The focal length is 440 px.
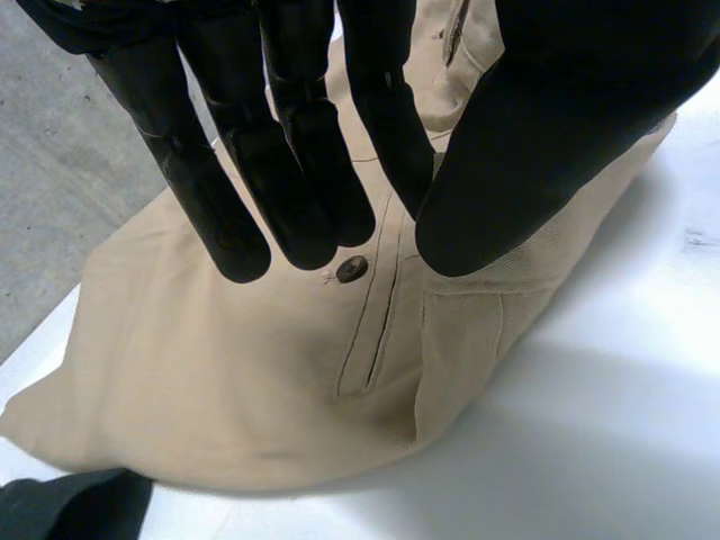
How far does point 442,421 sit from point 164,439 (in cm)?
15.4

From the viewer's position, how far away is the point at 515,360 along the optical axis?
15.1 centimetres

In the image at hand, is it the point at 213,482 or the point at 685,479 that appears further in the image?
the point at 213,482

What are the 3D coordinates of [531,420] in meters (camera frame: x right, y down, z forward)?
(0.052, 0.045, 0.135)

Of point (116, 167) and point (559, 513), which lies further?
point (116, 167)

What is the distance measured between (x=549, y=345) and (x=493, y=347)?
0.064ft

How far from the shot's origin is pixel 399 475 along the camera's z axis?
145mm

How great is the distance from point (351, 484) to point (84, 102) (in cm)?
63.9

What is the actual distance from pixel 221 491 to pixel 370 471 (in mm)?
70

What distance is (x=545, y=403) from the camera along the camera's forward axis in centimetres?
13.6

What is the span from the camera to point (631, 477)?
11.2 centimetres

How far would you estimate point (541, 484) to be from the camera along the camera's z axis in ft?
0.399

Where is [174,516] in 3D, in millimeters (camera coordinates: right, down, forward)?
(-79, 103, 185)

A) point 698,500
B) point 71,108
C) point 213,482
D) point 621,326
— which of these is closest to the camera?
point 698,500

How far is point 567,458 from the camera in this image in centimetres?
12.2

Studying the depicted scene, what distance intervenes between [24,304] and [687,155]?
0.681 m

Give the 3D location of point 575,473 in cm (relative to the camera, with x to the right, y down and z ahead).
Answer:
(5.8, 5.4, 11.9)

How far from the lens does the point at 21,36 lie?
53.2 centimetres

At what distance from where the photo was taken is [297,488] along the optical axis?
161 mm

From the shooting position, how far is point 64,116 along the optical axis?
568 mm

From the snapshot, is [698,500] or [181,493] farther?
[181,493]

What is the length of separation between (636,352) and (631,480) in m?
0.037

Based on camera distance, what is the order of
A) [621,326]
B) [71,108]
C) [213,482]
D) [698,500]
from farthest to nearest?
[71,108]
[213,482]
[621,326]
[698,500]
